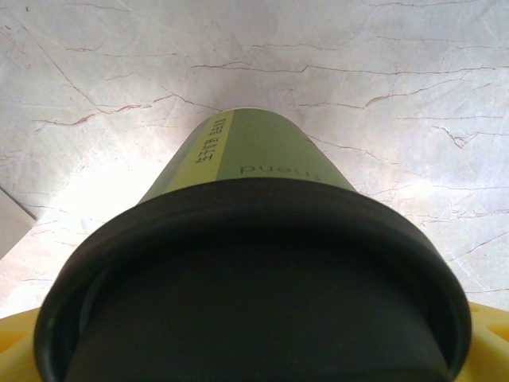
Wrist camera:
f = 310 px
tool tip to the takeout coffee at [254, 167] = 0.046 m
